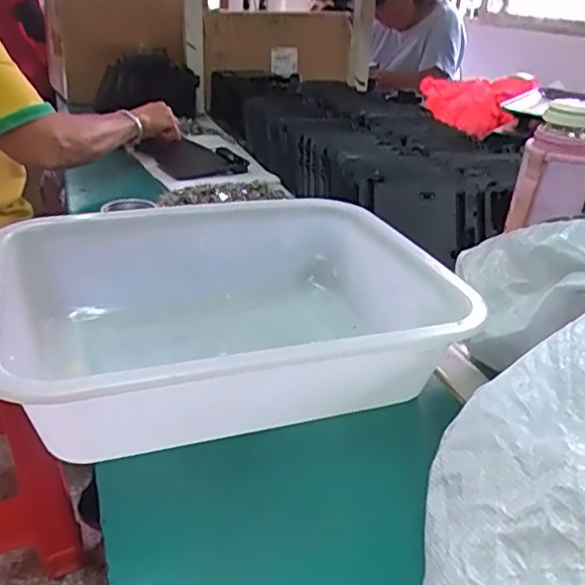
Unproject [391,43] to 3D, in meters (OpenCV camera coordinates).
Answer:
(0.351, -0.880, 2.182)

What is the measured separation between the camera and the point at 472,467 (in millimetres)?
369

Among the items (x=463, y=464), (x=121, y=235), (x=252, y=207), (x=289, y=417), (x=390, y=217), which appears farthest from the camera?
(x=390, y=217)

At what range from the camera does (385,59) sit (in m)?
2.184

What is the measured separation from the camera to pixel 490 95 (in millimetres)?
1382

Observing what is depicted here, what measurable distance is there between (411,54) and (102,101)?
3.771 feet

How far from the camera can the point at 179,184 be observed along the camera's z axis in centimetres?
101.0

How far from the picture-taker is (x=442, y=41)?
6.794 ft

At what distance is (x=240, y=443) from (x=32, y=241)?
275mm

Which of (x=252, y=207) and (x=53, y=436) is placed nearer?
(x=53, y=436)

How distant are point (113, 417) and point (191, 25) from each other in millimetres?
1126

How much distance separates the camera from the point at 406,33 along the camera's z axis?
2166mm

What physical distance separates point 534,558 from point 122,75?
3.712ft

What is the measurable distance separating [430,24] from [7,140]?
1.624m

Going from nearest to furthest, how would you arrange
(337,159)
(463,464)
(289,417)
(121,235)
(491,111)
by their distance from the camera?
(463,464), (289,417), (121,235), (337,159), (491,111)

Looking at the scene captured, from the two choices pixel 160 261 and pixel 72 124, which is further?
pixel 72 124

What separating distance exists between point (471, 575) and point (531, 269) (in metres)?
0.276

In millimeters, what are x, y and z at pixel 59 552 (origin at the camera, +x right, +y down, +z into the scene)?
(-462, 514, 1220)

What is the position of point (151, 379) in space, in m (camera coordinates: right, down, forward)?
(-0.084, 0.052, 0.369)

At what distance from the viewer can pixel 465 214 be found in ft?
2.499

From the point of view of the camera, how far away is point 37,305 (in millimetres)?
570

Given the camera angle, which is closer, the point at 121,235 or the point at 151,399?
the point at 151,399

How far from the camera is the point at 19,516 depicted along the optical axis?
111.8cm
